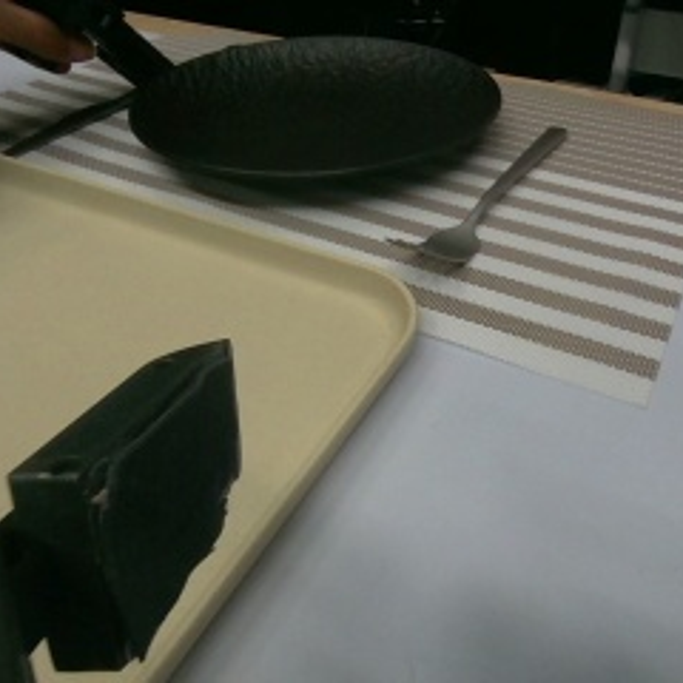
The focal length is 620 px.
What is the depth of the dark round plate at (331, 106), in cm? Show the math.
Physical size ≈ 20.0 cm
Edge pixels: (132, 108), (496, 108)
Apparent size = 496 - 132 = 364 px
Distance = focal length · physical size / apparent size = 620 · 20.0 / 364 = 34.1 cm
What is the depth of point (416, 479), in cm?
18.6
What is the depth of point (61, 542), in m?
0.060
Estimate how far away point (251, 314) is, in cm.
23.7
